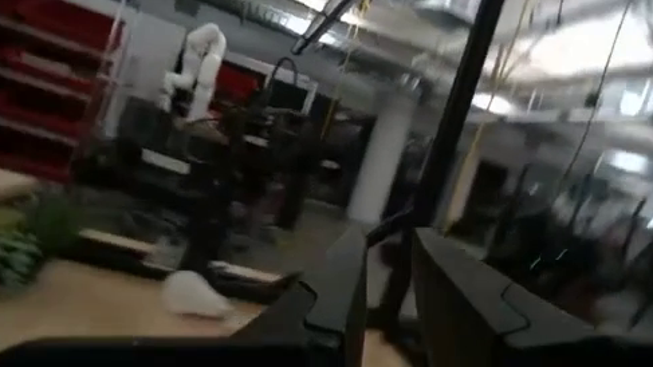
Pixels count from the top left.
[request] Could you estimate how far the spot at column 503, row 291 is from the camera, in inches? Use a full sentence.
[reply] From where the picture was taken, the spot at column 503, row 291 is about 2.8 inches away.
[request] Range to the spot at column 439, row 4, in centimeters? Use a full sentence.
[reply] In this image, the depth of the spot at column 439, row 4 is roughly 365.9 centimeters.
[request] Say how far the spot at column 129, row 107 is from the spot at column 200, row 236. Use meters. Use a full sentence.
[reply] From the spot at column 129, row 107 to the spot at column 200, row 236 it is 3.179 meters.
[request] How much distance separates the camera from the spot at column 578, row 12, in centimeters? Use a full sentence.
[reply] The camera is separated from the spot at column 578, row 12 by 352.4 centimeters.
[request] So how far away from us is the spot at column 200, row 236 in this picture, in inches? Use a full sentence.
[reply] Seen from the camera, the spot at column 200, row 236 lies at a depth of 29.7 inches.
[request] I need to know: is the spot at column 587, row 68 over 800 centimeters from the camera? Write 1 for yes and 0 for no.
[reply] 0
